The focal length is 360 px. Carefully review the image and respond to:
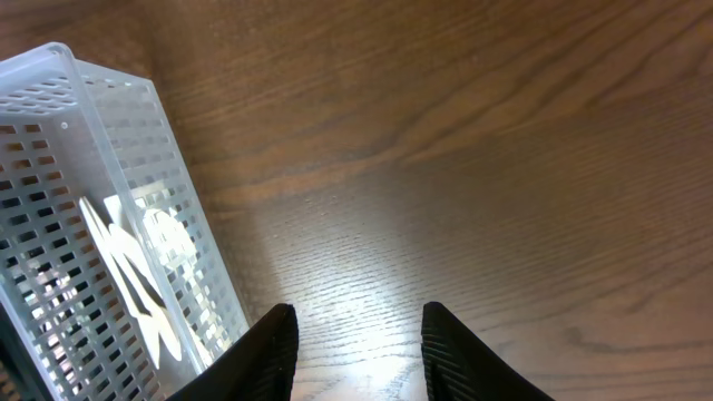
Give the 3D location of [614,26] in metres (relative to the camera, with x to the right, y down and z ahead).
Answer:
(0.188, -0.124, 0.258)

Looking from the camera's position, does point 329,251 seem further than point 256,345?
Yes

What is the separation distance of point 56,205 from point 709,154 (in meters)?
0.52

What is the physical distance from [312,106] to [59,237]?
0.23 m

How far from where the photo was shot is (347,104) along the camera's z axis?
286 mm

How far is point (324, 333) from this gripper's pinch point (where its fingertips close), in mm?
257

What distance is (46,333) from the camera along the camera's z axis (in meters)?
0.27

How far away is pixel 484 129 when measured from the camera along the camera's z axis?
0.924 feet

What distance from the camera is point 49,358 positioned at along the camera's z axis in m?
0.26

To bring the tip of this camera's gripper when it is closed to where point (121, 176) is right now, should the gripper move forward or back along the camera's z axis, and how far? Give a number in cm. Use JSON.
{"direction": "forward", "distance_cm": 12.2}

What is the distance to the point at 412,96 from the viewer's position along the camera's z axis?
280mm

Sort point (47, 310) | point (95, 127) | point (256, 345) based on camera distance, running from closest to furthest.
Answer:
1. point (256, 345)
2. point (95, 127)
3. point (47, 310)

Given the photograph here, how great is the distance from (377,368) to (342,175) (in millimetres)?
185

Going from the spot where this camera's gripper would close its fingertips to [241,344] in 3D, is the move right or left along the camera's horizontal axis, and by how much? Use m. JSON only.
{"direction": "left", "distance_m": 0.021}

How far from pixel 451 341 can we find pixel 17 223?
334 millimetres

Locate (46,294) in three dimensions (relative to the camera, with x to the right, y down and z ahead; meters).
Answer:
(-0.233, 0.073, 0.272)

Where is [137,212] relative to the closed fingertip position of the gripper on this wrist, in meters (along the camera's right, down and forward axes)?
(-0.133, -0.027, 0.127)

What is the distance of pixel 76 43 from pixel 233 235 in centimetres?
20.1

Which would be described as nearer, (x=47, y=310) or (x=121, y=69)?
(x=47, y=310)

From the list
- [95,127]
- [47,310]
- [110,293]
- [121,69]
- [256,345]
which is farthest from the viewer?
[110,293]

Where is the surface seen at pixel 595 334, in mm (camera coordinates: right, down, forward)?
(211, 119, 312)

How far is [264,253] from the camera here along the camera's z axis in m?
0.32

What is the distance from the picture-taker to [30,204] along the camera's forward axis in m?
0.28

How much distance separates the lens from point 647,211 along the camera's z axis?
0.28 meters

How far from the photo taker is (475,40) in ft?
0.88

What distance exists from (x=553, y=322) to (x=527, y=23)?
24.6 cm

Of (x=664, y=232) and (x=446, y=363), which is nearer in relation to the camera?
(x=446, y=363)
